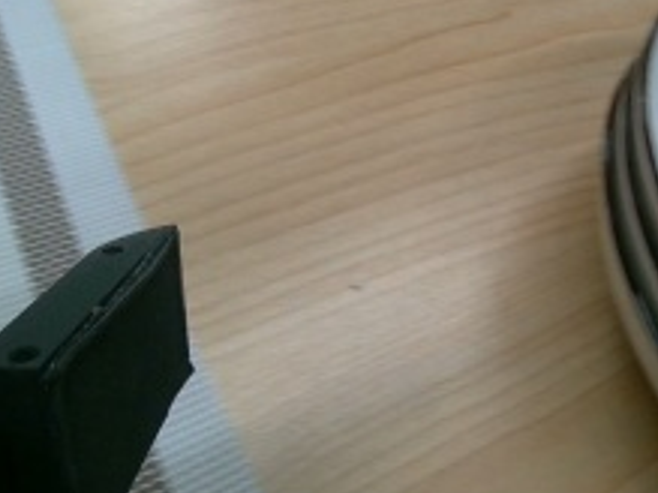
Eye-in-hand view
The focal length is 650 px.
In this image, is the surface at (82, 365) over 10cm away from the camera? No
What's the length of the vector from the surface at (533, 353) to the surface at (398, 229)? Around 4.4cm
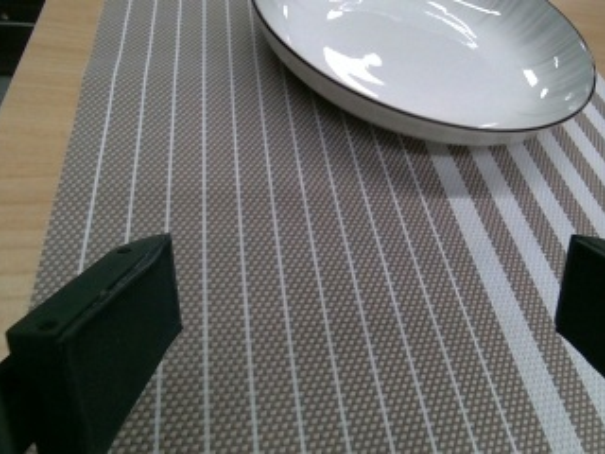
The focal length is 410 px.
In this image, is the surface at (72, 173) over 30cm away from the camera? No
What's the length of the vector from the surface at (392, 173) to the surface at (131, 118)? Around 11.4cm
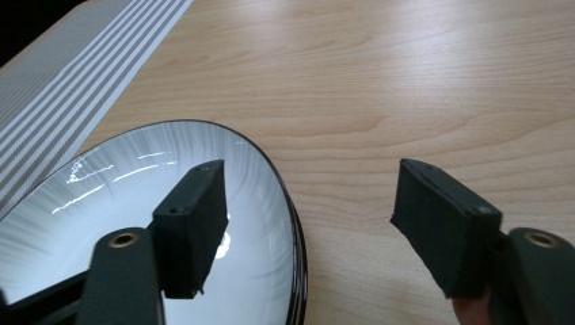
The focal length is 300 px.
In this image, is the plate at (134, 203) over 8cm away from the camera? Yes
What's the length of the vector from the plate at (134, 203) to the surface at (570, 145)? Around 24.9cm
